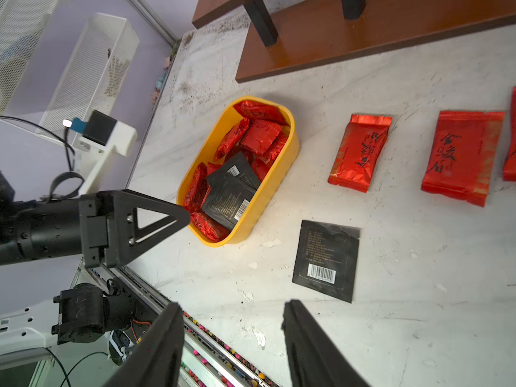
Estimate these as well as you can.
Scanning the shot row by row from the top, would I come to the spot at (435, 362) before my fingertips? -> No.
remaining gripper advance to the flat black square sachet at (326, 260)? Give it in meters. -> I'd say 0.169 m.
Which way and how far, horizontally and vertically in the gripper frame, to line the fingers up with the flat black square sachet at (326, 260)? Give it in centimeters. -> Shift 13.1 cm to the right and 13.1 cm down.
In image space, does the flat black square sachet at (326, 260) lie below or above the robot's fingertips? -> In the photo, the flat black square sachet at (326, 260) is above the robot's fingertips.
